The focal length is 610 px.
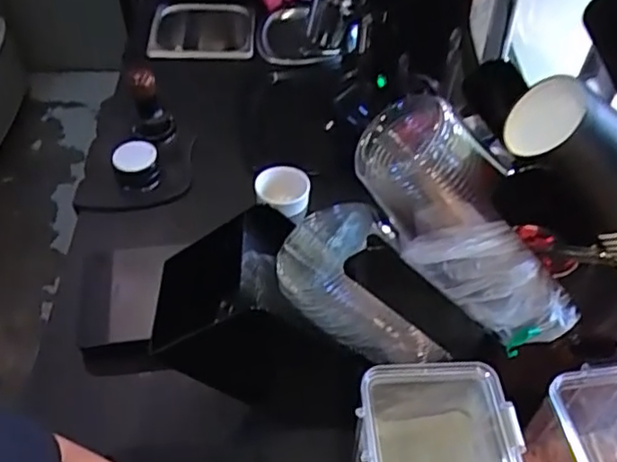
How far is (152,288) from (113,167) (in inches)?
6.43

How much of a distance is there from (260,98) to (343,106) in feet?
0.615

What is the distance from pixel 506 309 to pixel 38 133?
2.180m

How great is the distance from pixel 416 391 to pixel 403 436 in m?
0.088

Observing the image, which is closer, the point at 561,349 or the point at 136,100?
the point at 561,349

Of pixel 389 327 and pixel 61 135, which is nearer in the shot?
pixel 389 327

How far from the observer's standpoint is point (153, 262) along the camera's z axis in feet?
2.477

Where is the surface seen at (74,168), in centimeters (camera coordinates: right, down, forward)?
(-78.8, -21.1, 208.9)

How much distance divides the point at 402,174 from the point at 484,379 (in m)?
0.193

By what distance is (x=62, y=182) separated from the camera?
2.013 metres

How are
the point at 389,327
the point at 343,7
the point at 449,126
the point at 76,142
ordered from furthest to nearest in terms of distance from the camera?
the point at 76,142, the point at 343,7, the point at 389,327, the point at 449,126

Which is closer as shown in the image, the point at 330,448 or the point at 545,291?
the point at 545,291

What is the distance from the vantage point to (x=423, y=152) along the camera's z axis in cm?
36.9

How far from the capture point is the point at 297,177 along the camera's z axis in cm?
76.2

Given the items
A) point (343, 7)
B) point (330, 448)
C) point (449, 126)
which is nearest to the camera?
point (449, 126)

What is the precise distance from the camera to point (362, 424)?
44.8cm

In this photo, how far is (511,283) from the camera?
1.331 ft

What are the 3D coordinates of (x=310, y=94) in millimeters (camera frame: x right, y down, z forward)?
(3, -229, 1047)

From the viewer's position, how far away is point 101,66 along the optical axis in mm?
2488

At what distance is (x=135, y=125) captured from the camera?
2.773 ft

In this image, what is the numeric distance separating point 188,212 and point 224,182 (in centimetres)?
6.5

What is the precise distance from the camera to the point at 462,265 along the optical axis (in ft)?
1.301

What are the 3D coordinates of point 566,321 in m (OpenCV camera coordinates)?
(0.185, 0.065, 0.435)
